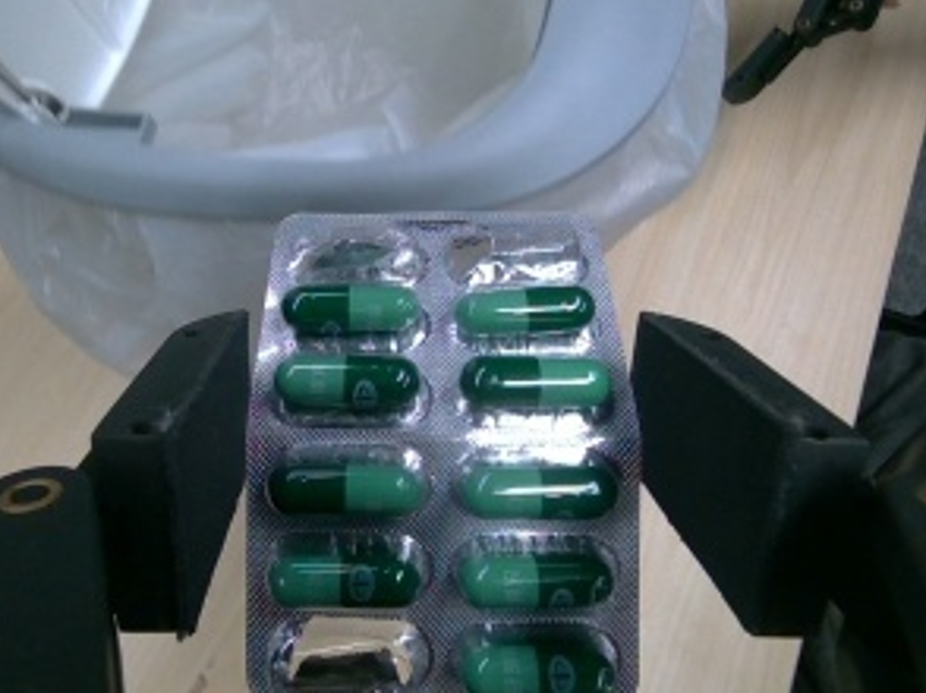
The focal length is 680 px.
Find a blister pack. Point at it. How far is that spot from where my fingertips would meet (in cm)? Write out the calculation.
Where the fingertips would meet: at (443, 354), depth ≈ 11.2 cm
Blister pack: at (442, 433), depth ≈ 8.6 cm
Forward = object depth - fingertip depth = 8.6 - 11.2 = -2.6 cm
Right of the fingertips ≈ -0.3 cm
Down from the fingertips ≈ 0.8 cm
Total distance = √(forward² + right² + down²) = √((-2.6)² + (-0.3)² + 0.8²) = 2.7 cm
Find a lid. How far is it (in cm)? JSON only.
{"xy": [17, 7], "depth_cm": 16.8}
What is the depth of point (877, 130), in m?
0.428
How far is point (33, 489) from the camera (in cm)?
6.7
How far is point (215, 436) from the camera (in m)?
0.080
